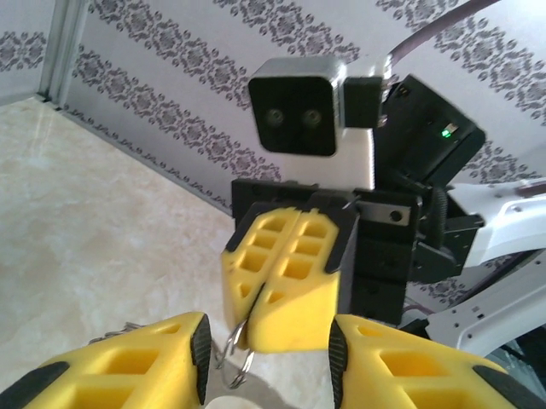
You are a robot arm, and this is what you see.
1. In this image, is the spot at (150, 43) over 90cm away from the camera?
no
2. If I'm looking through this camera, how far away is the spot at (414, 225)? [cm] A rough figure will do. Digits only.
17
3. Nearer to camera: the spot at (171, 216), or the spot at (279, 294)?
spot at (279, 294)
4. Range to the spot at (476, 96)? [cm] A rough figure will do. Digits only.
57
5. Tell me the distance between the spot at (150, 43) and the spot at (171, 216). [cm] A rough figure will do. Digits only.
34
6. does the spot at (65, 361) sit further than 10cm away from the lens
no
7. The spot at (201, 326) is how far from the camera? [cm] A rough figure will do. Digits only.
8
